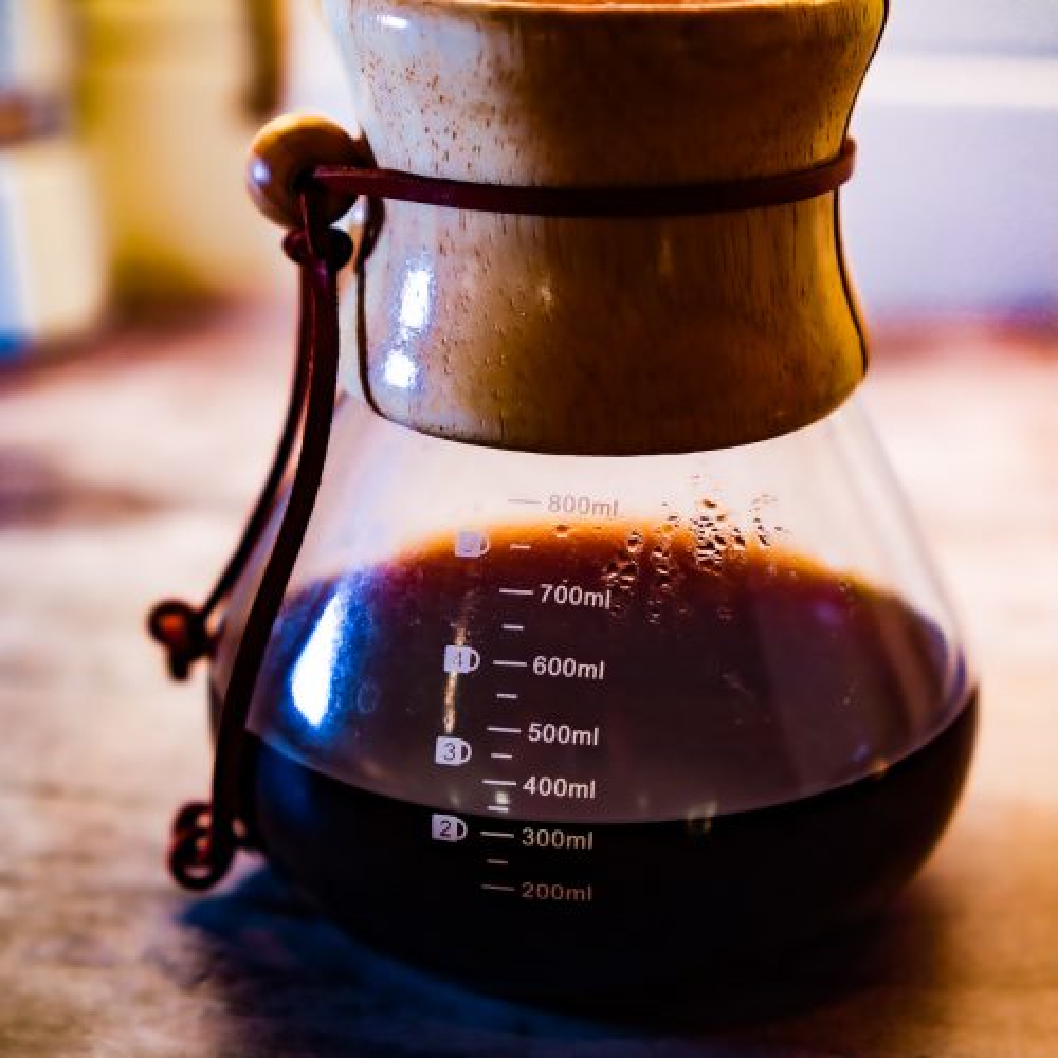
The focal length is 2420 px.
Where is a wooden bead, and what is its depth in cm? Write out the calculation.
Location: (295, 161)
Endpoints: (250, 195), (348, 134)
Size in pixels = sqrt((348 - 250)^2 + (195 - 134)^2) = 115 px
Real size ≈ 2.0 cm
Depth = focal length * real size / size in pixels = 2420 * 2.0 / 115 = 42.1 cm
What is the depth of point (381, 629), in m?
0.43
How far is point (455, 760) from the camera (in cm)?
41.1
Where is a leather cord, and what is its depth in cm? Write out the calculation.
Location: (316, 411)
Endpoints: (202, 887), (341, 233)
Size in pixels = sqrt((341 - 202)^2 + (887 - 233)^2) = 669 px
Real size ≈ 11.8 cm
Depth = focal length * real size / size in pixels = 2420 * 11.8 / 669 = 42.7 cm
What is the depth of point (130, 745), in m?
0.53
